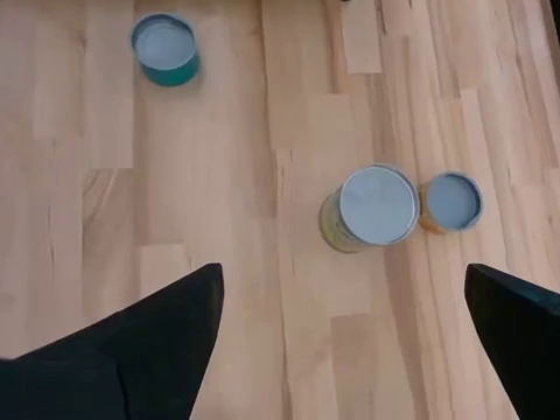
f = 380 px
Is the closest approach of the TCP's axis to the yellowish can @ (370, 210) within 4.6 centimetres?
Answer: Nope.
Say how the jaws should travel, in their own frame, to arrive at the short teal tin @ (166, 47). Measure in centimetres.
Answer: Using the gripper's own axes, the move from the fingertips to the short teal tin @ (166, 47) is 15.9 centimetres left, 7.9 centimetres up and 31.6 centimetres forward.
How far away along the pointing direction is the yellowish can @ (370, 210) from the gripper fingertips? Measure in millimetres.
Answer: About 197 millimetres, forward only.
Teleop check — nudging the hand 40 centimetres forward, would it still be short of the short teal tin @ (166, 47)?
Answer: Nope.
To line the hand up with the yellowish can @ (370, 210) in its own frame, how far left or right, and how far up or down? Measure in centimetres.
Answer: The in-plane displacement from the gripper axis to the yellowish can @ (370, 210) amounts to 3.6 centimetres right and 5.1 centimetres down.
